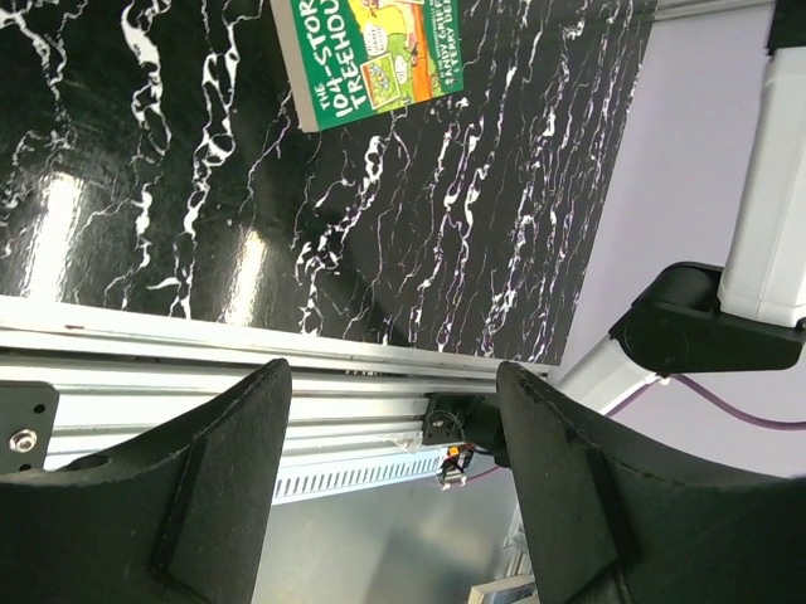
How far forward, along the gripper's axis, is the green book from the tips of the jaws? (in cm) 34.7 centimeters.
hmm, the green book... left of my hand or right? Left.
